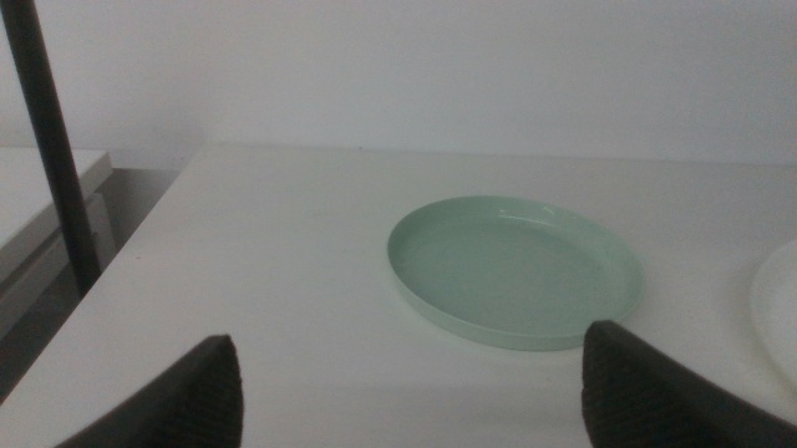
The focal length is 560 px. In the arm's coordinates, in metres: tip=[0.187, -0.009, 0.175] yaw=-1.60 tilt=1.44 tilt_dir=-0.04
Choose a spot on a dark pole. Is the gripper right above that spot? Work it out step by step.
Dark pole: pixel (52, 137)
Going straight down, the gripper lands: below the picture
Gap right in the picture ~ -0.224 m
Gap up in the picture ~ 0.265 m
Picture right, in the arm's axes = (cos(yaw), sin(yaw)) = (cos(-1.60), sin(-1.60)) = (-0.029, -1.000)
Picture up, in the arm's axes = (-sin(yaw), cos(yaw)) = (1.000, -0.029)
Move = gap right * picture right + gap up * picture up = -0.224 * (-0.029, -1.000) + 0.265 * (1.000, -0.029) = (0.271, 0.216) m
Target = tip + move = (0.187, -0.009) + (0.271, 0.216) = (0.458, 0.207) m
Distance to move = sqrt(0.271**2 + 0.216**2) = 0.347 m
Lined up (within 0.02 m)? 0.347 >= 0.02, so no
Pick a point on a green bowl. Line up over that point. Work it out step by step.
Green bowl: pixel (516, 269)
Going straight down, the gripper lands: below the picture
Gap right in the picture ~ 0.097 m
Gap up in the picture ~ 0.270 m
Picture right, in the arm's axes = (cos(yaw), sin(yaw)) = (cos(-1.60), sin(-1.60)) = (-0.029, -1.000)
Picture up, in the arm's axes = (-sin(yaw), cos(yaw)) = (1.000, -0.029)
Move = gap right * picture right + gap up * picture up = 0.097 * (-0.029, -1.000) + 0.270 * (1.000, -0.029) = (0.267, -0.105) m
Target = tip + move = (0.187, -0.009) + (0.267, -0.105) = (0.454, -0.114) m
Distance to move = sqrt(0.267**2 + (-0.105)**2) = 0.287 m
Lined up before the move (within 0.02 m)? 0.287 >= 0.02, so no
